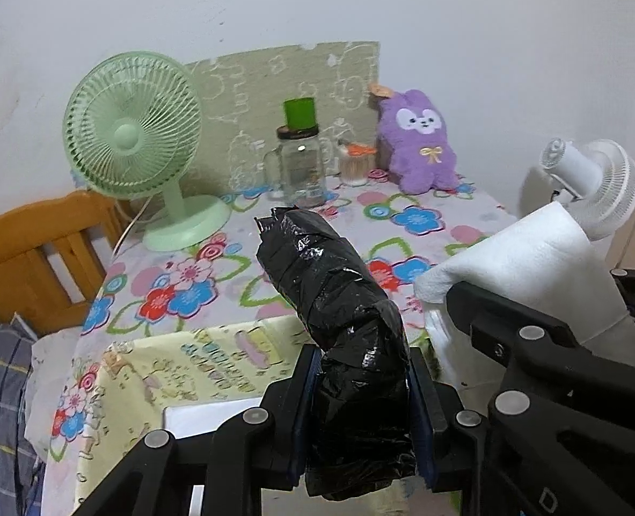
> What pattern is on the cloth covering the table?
Colourful flowers and swirls
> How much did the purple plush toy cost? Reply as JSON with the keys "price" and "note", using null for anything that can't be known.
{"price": null, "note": "The photo doesn't show what the toy cost, so I can't tell."}
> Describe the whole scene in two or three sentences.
A black gripper holds a bundle of crumpled black plastic over a table with a colourful cloth. On the table are a green fan, a glass jar with a handle and a green top, a small container with an orange lid and a purple plush toy. A white fan and a white cloth are on the right, and part of a wooden bed or chair frame is on the left.
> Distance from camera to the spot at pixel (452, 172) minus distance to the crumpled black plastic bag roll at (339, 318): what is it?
0.488 m
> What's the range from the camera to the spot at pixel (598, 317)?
0.074 m
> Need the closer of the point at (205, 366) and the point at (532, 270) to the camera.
the point at (532, 270)
